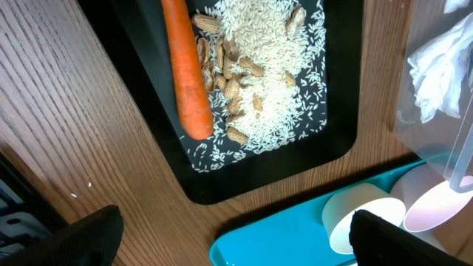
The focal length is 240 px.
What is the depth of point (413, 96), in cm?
27.9
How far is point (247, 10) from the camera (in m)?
0.19
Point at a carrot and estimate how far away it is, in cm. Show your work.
Pixel: (186, 70)
Endpoints: (173, 71), (200, 66)
Size in pixels = √((200 − 173)² + (71 − 66)²) = 27 px
True size ≈ 2.2 cm
Depth = focal length × true size / size in pixels = 240 × 2.2 / 27 = 19.6 cm
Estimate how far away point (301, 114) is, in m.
0.27
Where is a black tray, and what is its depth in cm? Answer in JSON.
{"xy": [266, 177], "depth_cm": 26.5}
